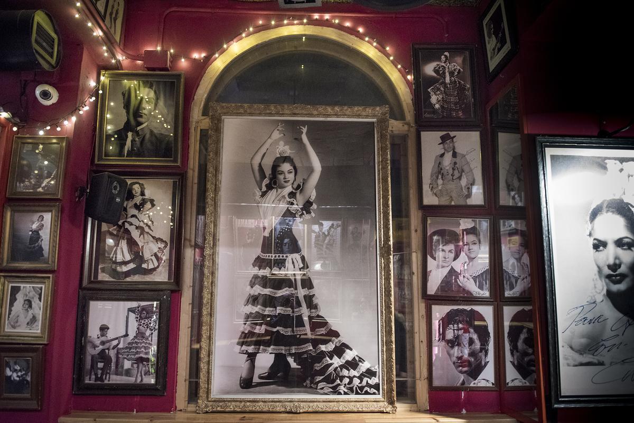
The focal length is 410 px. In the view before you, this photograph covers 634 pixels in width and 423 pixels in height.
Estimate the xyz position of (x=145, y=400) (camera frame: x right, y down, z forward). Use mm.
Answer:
(-1264, 1392, 2994)

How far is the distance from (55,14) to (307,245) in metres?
2.40

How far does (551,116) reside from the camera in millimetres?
2734

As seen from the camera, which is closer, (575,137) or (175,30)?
(575,137)

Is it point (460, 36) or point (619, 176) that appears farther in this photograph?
point (460, 36)

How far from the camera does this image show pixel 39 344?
107 inches

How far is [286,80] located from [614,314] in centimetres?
294

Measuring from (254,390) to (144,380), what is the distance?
814 millimetres

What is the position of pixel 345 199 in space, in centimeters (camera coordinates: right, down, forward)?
(23, -9, 324)

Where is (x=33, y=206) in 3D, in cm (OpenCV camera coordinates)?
(-200, -4, 286)

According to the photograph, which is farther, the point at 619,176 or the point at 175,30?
the point at 175,30

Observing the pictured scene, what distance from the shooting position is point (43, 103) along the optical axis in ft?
9.69

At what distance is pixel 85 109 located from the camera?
3148mm

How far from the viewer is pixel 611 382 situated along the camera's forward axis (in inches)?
100

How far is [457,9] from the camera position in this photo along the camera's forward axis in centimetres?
353

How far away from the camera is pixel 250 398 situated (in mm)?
2996

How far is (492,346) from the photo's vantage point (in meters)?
3.09

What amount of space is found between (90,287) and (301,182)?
1.78 meters

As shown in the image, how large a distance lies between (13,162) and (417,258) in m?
3.07

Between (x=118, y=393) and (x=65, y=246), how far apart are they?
1136 millimetres

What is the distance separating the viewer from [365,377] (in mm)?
3062
